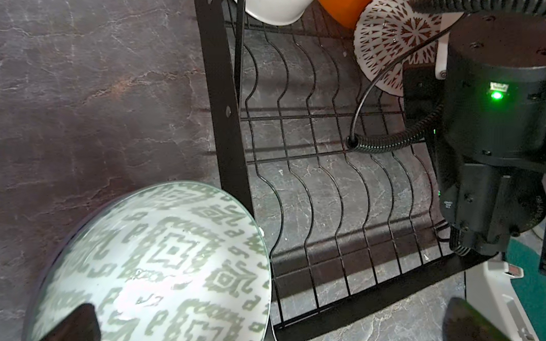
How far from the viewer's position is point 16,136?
0.796ft

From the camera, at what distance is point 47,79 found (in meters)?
0.258

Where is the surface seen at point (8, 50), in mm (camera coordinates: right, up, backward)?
(-197, 84, -249)

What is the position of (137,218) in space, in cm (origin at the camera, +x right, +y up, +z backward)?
(-6.3, -2.0, -16.4)

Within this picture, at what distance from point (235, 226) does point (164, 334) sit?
0.218 ft

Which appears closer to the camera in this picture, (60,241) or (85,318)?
(85,318)

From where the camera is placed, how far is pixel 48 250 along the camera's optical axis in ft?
0.794

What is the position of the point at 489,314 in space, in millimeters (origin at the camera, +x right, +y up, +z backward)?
(241, -146, -410)

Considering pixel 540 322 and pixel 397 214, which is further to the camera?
pixel 540 322

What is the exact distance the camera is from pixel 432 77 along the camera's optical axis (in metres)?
0.275

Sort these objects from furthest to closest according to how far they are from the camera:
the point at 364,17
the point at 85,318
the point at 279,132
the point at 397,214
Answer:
1. the point at 397,214
2. the point at 364,17
3. the point at 279,132
4. the point at 85,318

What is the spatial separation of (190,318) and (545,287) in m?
0.523

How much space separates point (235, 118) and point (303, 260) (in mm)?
149

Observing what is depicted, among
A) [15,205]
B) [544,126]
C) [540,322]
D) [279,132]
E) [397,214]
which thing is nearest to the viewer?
[544,126]

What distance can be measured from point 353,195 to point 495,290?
19.9 cm

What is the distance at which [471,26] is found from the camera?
17.9 centimetres

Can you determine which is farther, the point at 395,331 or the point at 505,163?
the point at 395,331

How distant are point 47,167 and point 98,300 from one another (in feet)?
0.394

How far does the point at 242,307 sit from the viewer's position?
208mm

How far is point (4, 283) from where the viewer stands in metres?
0.228

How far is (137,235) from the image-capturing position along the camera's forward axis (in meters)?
0.175

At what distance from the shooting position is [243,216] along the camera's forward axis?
198mm

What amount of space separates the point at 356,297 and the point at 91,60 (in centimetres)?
30.3
